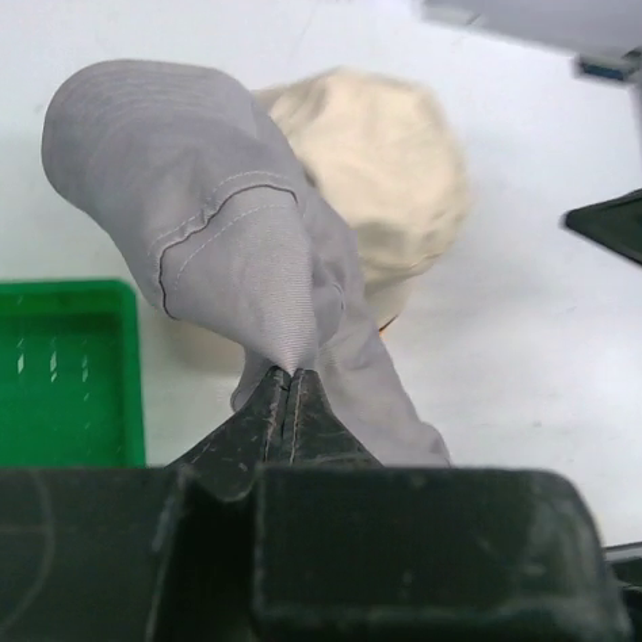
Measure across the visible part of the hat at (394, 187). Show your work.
Actual size ≈ 14.2 cm
Edge pixels: (331, 70), (433, 260)
Size in pixels = √((433 - 331)² + (260 - 70)²) = 216 px
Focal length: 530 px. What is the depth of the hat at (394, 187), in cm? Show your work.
Depth = focal length × actual size / size in pixels = 530 × 14.2 / 216 = 34.8 cm
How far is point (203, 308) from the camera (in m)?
0.169
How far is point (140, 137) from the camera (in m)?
0.206
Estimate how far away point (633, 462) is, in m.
0.664
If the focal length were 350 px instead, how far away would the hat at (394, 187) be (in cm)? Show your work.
Depth = focal length × actual size / size in pixels = 350 × 14.2 / 216 = 23.0 cm
